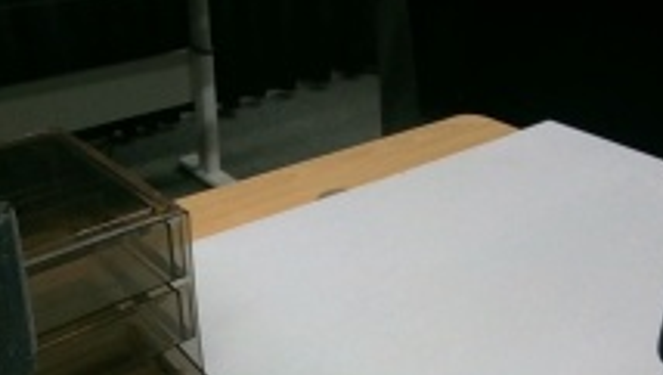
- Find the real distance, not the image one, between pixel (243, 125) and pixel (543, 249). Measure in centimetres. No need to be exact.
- ~187 cm
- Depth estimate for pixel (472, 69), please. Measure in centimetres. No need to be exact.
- ~124 cm
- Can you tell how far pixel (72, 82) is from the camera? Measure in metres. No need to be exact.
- ~1.60 m
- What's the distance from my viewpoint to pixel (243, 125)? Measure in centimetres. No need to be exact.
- ~226 cm
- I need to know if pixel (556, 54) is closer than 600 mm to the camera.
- no
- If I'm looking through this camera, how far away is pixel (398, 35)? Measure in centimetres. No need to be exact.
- ~157 cm
